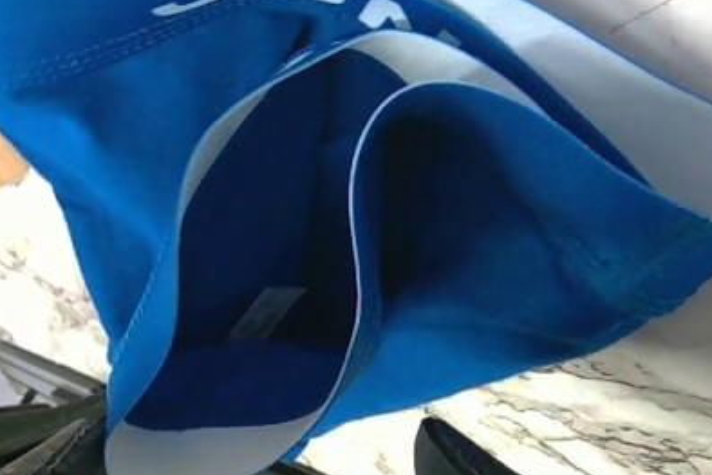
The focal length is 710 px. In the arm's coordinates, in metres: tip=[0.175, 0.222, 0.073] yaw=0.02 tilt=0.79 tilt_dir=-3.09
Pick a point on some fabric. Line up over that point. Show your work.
Fabric: at (409, 230)
Going straight down, the gripper lands at: (292, 412)
Gap right in the image ≈ -0.002 m
Gap up in the image ≈ 0.025 m
Image right, in the arm's axes = (cos(yaw), sin(yaw)) = (cos(0.02), sin(0.02)) = (1.000, 0.020)
Image up, in the arm's axes = (-sin(yaw), cos(yaw)) = (-0.020, 1.000)
Move = gap right · image right + gap up · image up = -0.002 · (1.000, 0.020) + 0.025 · (-0.020, 1.000) = (-0.003, 0.025) m
Goal = tip + move = (0.175, 0.222) + (-0.003, 0.025) = (0.172, 0.247) m
Distance to move = √((-0.003)² + 0.025²) = 0.025 m
Lined up already (within 0.02 m)? 0.025 ≥ 0.02, so no
